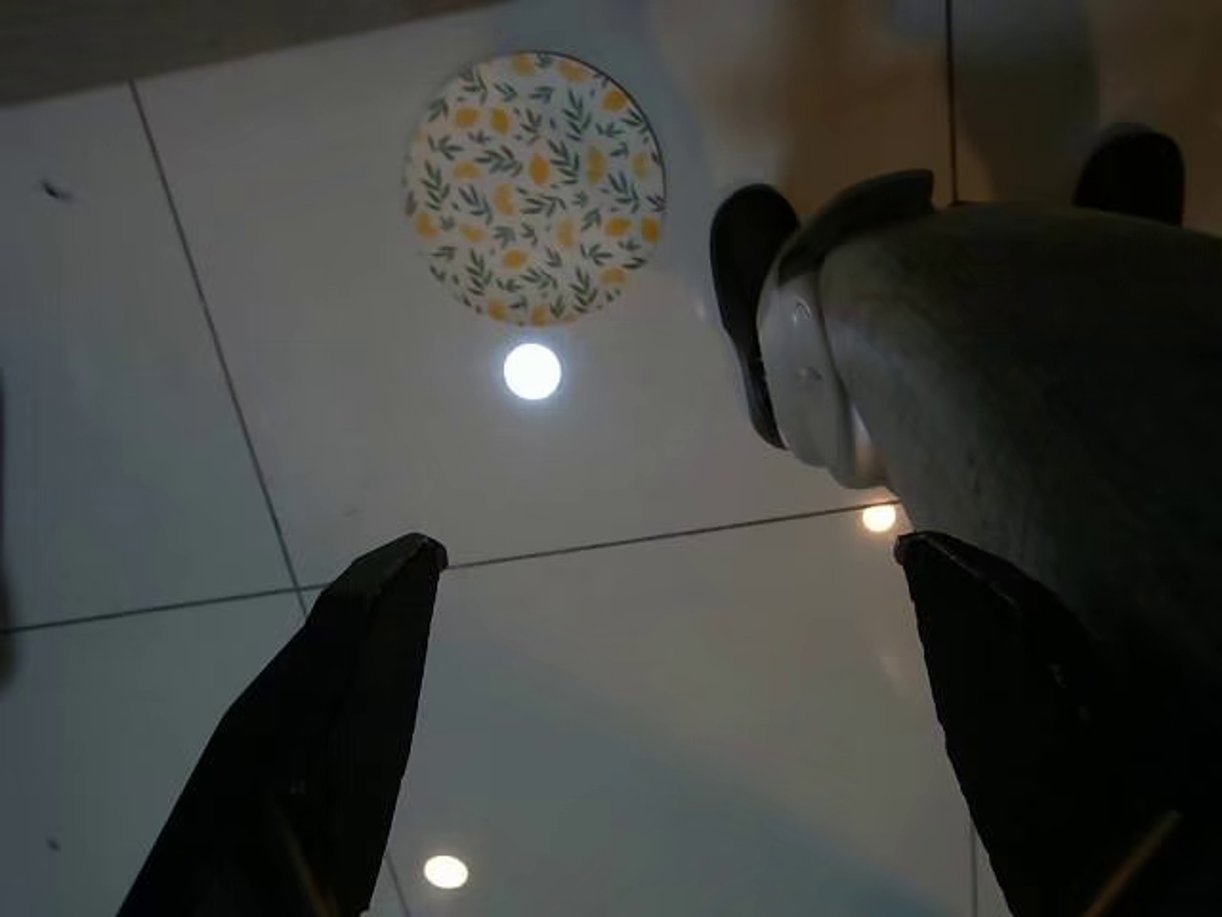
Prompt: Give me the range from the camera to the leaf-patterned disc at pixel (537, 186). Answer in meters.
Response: 0.587 meters

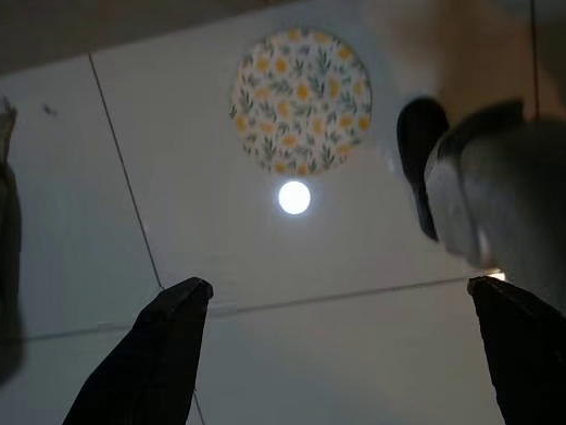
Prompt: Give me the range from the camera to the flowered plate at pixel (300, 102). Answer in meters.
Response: 0.614 meters

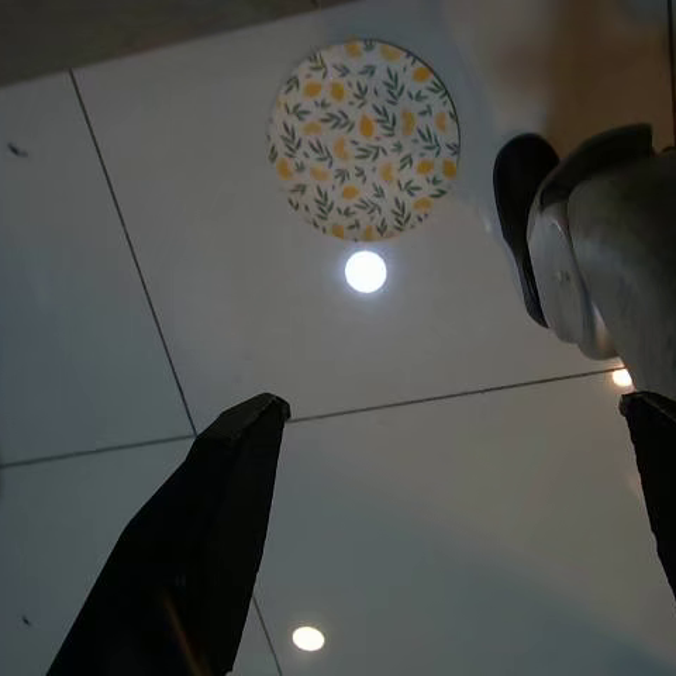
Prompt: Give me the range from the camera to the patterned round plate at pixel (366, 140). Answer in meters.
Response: 0.590 meters

